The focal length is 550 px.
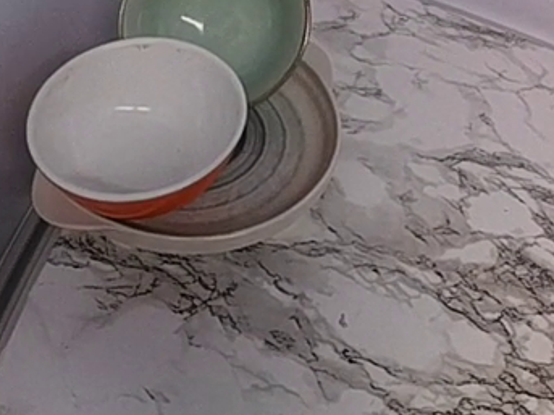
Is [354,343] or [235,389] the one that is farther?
[354,343]

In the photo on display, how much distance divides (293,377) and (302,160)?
0.13m

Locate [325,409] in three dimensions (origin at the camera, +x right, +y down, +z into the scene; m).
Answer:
(0.023, 0.102, 0.263)

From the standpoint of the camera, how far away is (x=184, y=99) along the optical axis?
1.008 feet

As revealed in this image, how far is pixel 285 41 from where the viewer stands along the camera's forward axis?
0.33 metres

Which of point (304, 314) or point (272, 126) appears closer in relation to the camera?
point (304, 314)

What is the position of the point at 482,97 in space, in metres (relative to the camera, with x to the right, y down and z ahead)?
(0.167, -0.093, 0.422)

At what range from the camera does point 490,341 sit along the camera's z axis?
293 mm

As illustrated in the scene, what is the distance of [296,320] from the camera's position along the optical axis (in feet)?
0.96

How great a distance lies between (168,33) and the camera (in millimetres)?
345

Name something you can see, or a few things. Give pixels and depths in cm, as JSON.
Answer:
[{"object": "orange-and-white bowl", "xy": [139, 120], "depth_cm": 30.9}]

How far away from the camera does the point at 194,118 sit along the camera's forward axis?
12.01 inches

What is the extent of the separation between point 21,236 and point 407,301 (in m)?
0.25

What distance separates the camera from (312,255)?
12.45 inches

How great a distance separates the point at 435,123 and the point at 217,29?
175mm

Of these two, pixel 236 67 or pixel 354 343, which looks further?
pixel 236 67

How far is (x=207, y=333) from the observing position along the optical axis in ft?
0.92
